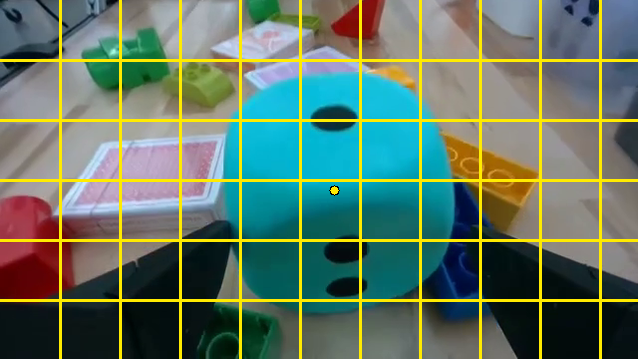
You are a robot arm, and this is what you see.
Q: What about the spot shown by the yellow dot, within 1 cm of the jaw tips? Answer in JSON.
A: {"answer": false}
